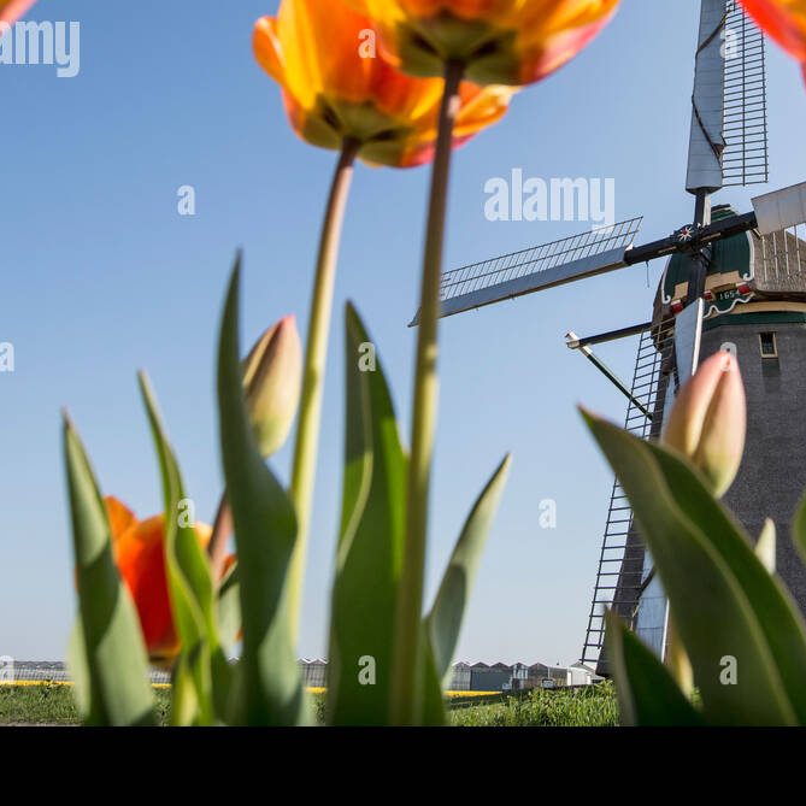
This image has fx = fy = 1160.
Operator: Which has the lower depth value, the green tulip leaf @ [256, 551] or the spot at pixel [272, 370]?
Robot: the green tulip leaf @ [256, 551]
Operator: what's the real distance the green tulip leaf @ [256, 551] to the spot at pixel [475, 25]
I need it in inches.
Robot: 6.5 in
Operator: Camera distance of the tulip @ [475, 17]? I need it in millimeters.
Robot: 351 mm
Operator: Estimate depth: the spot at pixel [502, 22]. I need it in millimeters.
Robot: 354 mm
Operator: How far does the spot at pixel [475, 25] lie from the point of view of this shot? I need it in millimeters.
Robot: 352 mm
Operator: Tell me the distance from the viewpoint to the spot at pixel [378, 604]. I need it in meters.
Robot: 0.338 m
